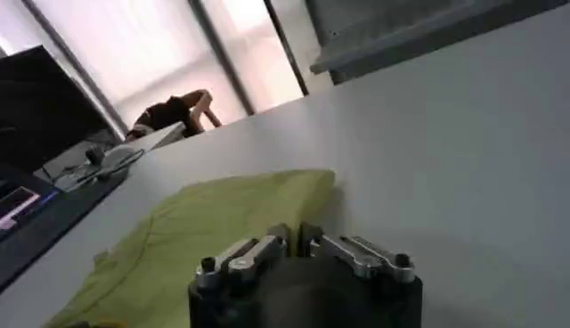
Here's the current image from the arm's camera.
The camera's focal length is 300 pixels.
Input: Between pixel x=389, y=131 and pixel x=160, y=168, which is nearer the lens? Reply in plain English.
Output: The nearer one is pixel x=389, y=131.
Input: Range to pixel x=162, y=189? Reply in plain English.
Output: Roughly 0.522 meters.
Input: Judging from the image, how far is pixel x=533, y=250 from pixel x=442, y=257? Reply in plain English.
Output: About 0.046 meters, straight-line.
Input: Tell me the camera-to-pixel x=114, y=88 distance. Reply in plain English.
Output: The depth is 2.293 meters.
